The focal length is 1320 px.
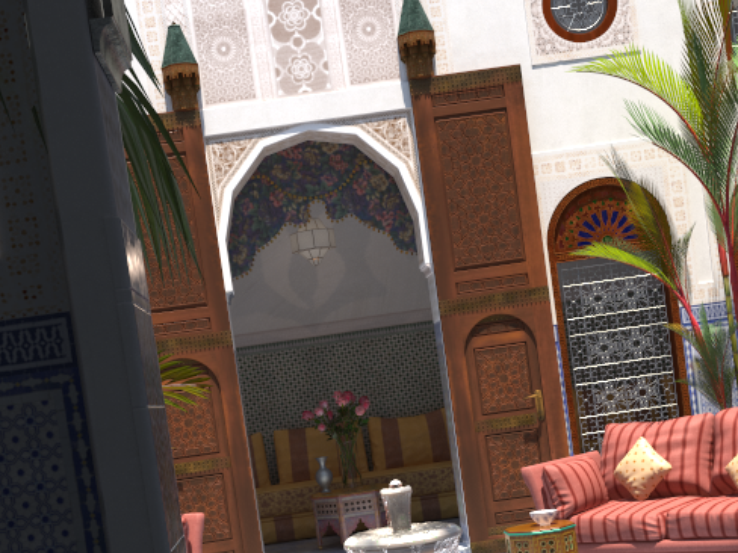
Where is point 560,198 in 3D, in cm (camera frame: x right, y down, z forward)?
(99, -39, 709)

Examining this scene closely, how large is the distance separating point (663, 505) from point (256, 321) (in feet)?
13.6

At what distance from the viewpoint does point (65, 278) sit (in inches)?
90.9

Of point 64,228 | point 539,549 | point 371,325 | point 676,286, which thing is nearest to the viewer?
point 64,228

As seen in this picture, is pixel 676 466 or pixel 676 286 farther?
pixel 676 286

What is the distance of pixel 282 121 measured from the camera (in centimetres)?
702

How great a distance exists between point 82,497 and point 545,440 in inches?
192

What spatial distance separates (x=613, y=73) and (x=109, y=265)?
15.8ft

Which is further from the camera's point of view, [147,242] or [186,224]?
[147,242]

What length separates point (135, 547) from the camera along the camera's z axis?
78.2 inches

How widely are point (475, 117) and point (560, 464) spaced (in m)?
2.01

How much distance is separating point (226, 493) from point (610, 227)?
2.44 metres

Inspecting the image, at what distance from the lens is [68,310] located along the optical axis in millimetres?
2295

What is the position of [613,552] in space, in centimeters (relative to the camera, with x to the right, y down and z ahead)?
(106, 119, 569)

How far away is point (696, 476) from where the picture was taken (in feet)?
19.2

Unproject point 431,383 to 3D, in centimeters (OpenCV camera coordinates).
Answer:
(44, 74, 927)

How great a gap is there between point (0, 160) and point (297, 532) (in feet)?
20.9

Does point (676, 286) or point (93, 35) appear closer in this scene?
point (93, 35)

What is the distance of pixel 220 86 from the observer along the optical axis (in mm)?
7027

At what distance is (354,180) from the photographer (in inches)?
288

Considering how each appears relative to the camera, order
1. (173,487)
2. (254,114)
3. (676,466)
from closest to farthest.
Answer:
(173,487) < (676,466) < (254,114)

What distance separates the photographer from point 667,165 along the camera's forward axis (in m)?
7.14

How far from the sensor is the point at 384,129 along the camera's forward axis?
7063 mm
